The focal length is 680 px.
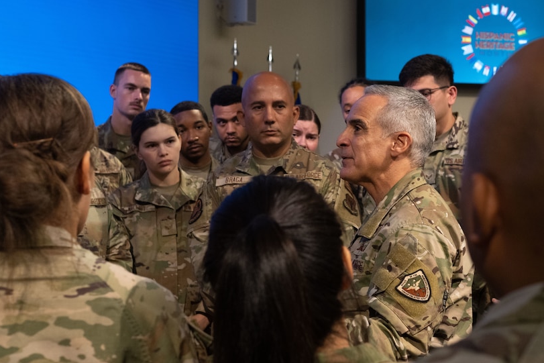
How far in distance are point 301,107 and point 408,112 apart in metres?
2.32

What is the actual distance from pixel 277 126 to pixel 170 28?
8.33ft

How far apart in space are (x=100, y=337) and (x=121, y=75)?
343 cm

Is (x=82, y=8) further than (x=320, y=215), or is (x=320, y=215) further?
(x=82, y=8)

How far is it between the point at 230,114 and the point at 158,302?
2965 millimetres

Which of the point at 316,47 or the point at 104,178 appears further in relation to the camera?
the point at 316,47

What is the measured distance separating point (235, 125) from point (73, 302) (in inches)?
117

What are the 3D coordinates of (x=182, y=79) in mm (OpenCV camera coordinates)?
(-727, -831, 5577)

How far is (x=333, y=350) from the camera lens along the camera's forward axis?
117 centimetres

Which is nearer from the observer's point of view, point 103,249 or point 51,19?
point 103,249

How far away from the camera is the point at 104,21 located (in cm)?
498

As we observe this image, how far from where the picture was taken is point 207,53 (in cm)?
582

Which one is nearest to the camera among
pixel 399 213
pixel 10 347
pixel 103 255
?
pixel 10 347

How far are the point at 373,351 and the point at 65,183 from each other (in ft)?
2.09

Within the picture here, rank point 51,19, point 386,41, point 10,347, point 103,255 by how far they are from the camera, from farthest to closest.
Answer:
point 386,41 > point 51,19 > point 103,255 > point 10,347

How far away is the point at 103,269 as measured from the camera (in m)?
1.27

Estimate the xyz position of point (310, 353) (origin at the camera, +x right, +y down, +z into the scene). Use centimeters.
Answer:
(6, 28, 111)

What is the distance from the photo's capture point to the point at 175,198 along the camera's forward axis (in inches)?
141

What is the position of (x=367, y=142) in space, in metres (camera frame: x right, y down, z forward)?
(0.33, -0.13, 2.34)

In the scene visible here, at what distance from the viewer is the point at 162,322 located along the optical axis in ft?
4.21

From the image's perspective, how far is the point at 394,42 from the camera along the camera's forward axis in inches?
246

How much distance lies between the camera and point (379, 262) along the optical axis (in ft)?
6.31

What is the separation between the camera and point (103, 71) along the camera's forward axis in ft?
16.2
